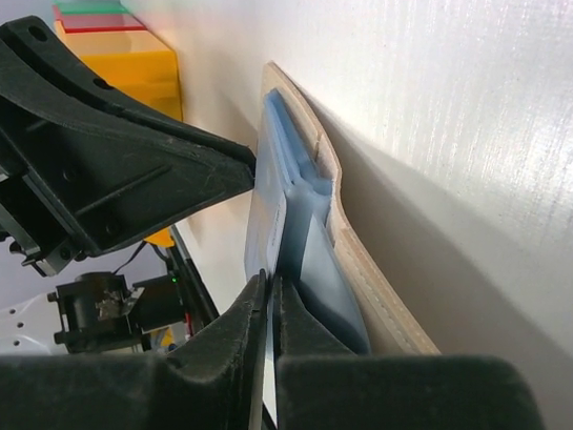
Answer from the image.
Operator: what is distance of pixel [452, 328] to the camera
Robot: 10.2 centimeters.
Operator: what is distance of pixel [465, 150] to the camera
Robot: 8.9 centimeters.
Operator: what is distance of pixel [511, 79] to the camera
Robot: 7.7 centimeters.
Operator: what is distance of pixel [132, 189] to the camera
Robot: 18.6 centimeters.
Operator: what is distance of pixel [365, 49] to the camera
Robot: 11.4 centimeters.
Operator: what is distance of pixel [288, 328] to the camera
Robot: 9.3 centimeters.
